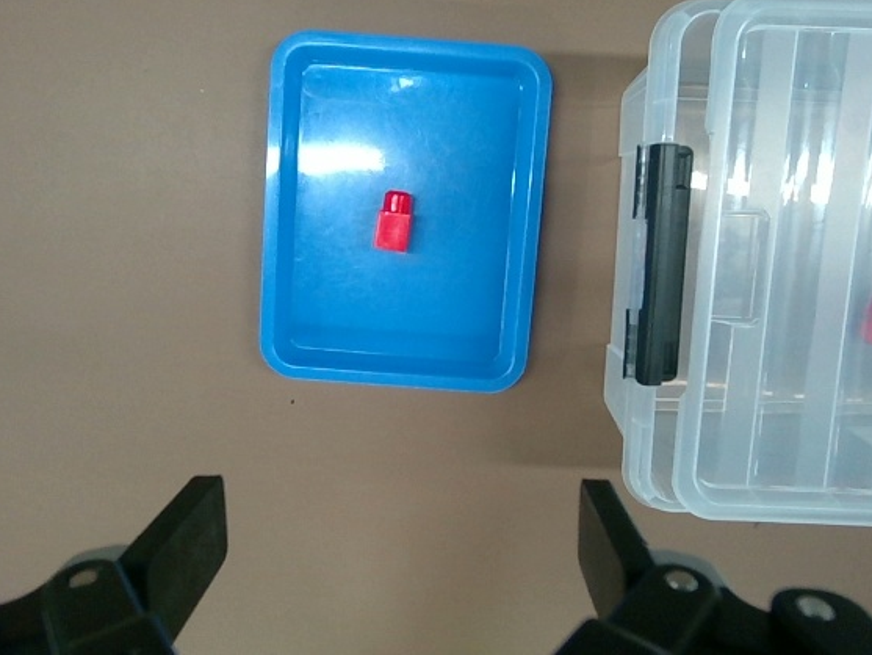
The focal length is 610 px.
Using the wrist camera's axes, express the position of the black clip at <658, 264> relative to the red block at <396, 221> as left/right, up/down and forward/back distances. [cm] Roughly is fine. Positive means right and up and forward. (20, -4, -13)
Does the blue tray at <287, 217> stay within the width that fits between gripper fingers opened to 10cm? no
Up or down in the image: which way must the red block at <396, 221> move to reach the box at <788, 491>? down
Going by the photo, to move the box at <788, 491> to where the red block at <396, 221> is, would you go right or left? left
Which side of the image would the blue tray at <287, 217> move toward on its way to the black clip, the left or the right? right
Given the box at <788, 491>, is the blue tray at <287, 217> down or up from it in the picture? up
